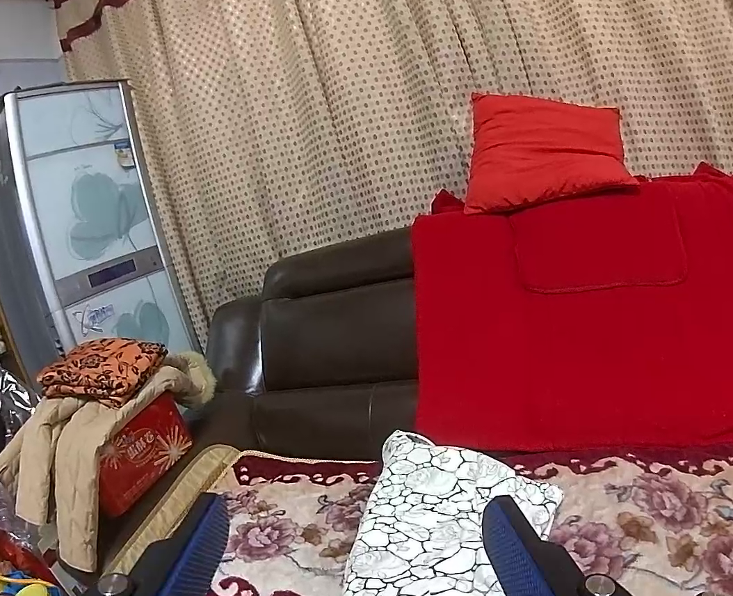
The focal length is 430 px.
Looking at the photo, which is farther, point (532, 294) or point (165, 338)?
point (165, 338)

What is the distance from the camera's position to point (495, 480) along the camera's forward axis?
510 millimetres

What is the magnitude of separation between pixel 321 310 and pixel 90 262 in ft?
2.494

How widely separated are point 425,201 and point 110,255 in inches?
38.52

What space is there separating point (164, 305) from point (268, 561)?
1020 mm

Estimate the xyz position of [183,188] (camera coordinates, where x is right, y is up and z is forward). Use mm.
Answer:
(-611, 397, 1329)

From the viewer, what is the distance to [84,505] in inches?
23.53

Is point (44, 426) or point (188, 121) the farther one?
point (188, 121)

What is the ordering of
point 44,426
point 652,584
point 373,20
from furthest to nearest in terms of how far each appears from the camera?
point 373,20
point 44,426
point 652,584

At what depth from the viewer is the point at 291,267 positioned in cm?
116.3

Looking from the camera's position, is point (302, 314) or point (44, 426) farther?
point (302, 314)

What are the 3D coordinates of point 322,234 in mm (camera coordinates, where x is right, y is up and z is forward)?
(-128, 187, 1239)

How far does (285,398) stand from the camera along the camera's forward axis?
1.025 meters

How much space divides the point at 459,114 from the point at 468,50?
0.205m

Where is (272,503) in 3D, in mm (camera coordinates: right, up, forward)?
(-183, -394, 739)

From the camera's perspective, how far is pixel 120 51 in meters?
1.272

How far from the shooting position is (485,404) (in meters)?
0.786

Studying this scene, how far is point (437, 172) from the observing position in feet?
3.637

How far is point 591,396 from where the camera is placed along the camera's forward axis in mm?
715

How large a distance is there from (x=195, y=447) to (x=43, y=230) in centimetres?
81.1

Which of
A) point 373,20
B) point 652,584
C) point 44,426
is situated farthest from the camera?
point 373,20

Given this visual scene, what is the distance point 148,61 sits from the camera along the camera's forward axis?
1.252 meters

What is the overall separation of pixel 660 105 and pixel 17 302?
2.055 metres
